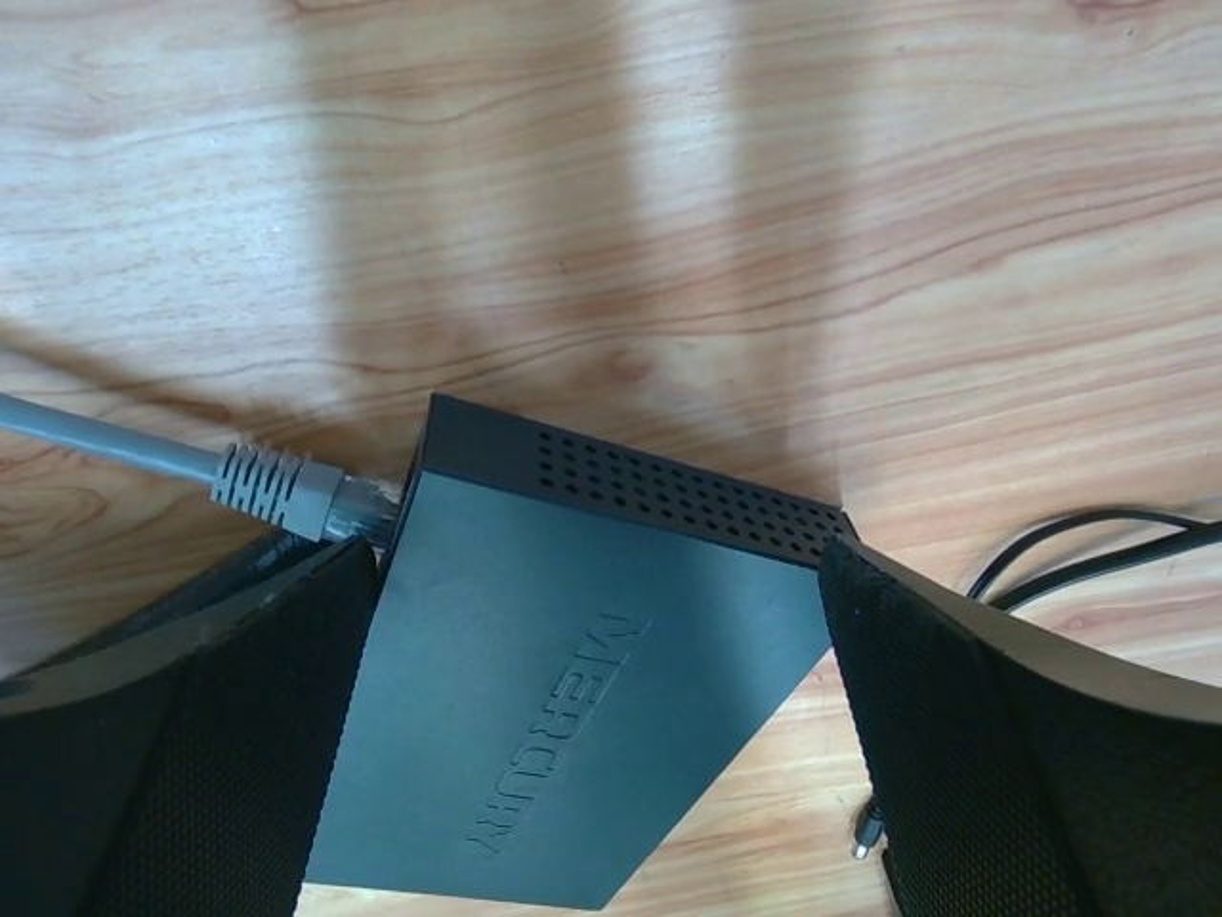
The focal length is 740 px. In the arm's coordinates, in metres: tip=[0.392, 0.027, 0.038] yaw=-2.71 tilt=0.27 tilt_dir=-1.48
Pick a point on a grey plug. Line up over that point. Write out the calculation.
Grey plug: pixel (283, 488)
Where the gripper would land: (597, 556)
Gap right in the picture ≈ -0.058 m
Gap up in the picture ≈ 0.017 m
Picture right, in the arm's axes = (cos(yaw), sin(yaw)) = (cos(-2.71), sin(-2.71)) = (-0.908, -0.418)
Picture up, in the arm's axes = (-sin(yaw), cos(yaw)) = (0.418, -0.908)
Move = gap right * picture right + gap up * picture up = -0.058 * (-0.908, -0.418) + 0.017 * (0.418, -0.908) = (0.060, 0.009) m
New position = tip + move = (0.392, 0.027) + (0.060, 0.009) = (0.452, 0.036) m
Distance to move = sqrt(0.060^2 + 0.009^2) = 0.061 m
Lined up to begin with (within 0.02 m)? 0.061 >= 0.02, so no
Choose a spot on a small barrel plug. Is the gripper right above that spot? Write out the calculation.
Small barrel plug: pixel (863, 826)
Where the gripper would land: (597, 556)
Gap right in the picture ≈ 0.098 m
Gap up in the picture ≈ -0.164 m
Picture right, in the arm's axes = (cos(yaw), sin(yaw)) = (cos(-2.71), sin(-2.71)) = (-0.908, -0.418)
Picture up, in the arm's axes = (-sin(yaw), cos(yaw)) = (0.418, -0.908)
Move = gap right * picture right + gap up * picture up = 0.098 * (-0.908, -0.418) + (-0.164) * (0.418, -0.908) = (-0.158, 0.108) m
New position = tip + move = (0.392, 0.027) + (-0.158, 0.108) = (0.234, 0.135) m
Distance to move = sqrt((-0.158)^2 + 0.108^2) = 0.191 m
Lined up (within 0.02 m)? 0.191 >= 0.02, so no
